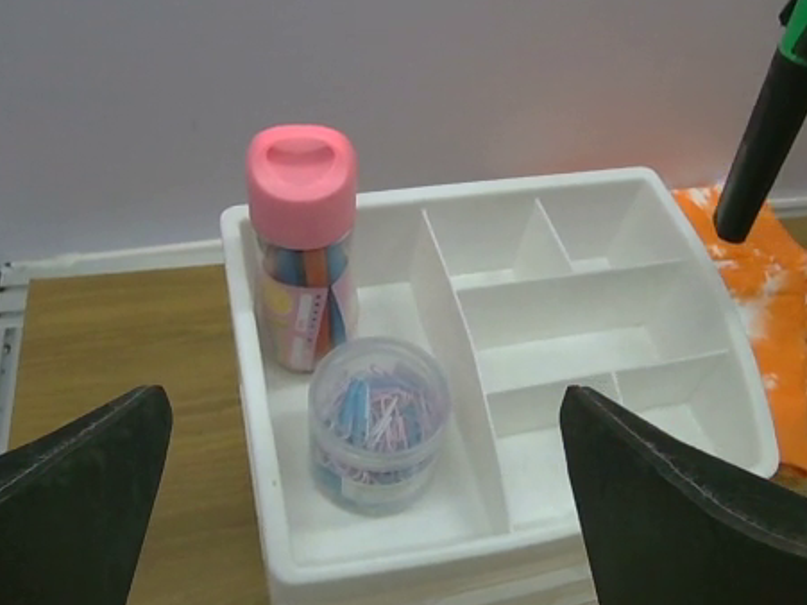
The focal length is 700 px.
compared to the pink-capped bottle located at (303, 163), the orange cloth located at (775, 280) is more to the right in this shot.
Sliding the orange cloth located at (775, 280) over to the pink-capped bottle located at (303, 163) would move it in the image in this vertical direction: up.
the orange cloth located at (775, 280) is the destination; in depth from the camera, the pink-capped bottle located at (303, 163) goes farther
